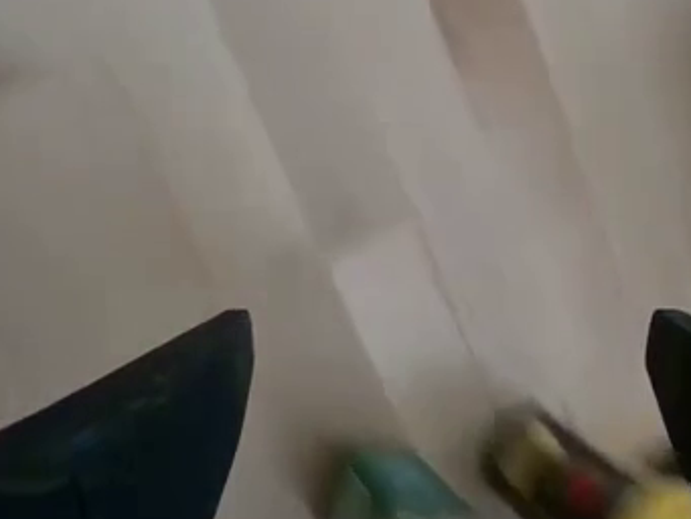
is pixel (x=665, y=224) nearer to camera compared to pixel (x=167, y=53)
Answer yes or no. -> no
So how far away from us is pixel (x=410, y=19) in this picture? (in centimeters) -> 29.6
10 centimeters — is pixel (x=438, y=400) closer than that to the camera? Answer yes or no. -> no
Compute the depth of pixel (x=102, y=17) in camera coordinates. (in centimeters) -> 26.4
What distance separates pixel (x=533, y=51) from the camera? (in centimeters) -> 31.4
